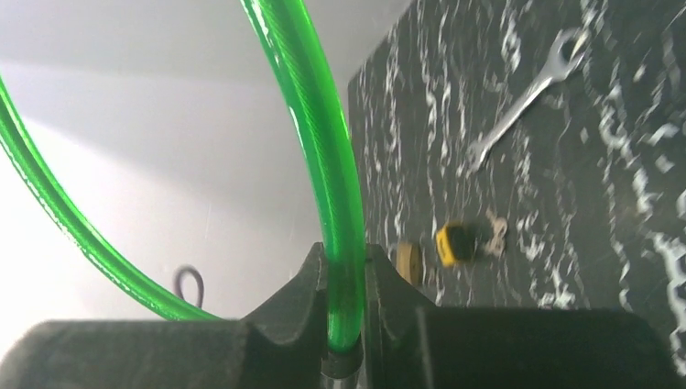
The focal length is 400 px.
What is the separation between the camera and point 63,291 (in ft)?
2.658

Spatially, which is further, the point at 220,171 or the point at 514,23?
the point at 220,171

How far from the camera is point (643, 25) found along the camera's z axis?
27.2 cm

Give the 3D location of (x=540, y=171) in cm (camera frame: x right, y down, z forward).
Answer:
(18.5, -2.2, 36.4)

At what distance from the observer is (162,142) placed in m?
0.886

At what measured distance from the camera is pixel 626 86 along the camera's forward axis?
28.3 cm

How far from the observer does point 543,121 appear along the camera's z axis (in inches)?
14.23

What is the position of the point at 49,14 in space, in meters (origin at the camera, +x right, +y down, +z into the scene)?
(-0.494, -0.303, 0.684)

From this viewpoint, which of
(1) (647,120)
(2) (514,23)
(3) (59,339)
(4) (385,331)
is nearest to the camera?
(3) (59,339)

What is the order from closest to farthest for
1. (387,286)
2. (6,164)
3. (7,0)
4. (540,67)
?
(387,286) → (540,67) → (7,0) → (6,164)

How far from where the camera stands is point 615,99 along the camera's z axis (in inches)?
11.52

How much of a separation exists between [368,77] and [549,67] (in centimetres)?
50.8

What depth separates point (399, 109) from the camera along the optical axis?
67.0 cm

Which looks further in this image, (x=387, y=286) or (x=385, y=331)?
(x=387, y=286)

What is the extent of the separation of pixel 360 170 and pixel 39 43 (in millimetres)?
670

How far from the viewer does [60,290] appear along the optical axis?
0.809 meters

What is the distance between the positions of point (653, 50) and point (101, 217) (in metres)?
0.929

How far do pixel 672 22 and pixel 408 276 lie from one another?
0.439 m

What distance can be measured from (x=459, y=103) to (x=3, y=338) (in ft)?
3.072

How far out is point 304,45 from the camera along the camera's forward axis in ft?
0.319

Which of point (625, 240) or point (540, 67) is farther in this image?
point (540, 67)

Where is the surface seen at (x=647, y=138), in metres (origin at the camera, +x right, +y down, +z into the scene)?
(0.213, -0.039, 0.269)

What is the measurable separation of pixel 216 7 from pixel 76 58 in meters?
0.383
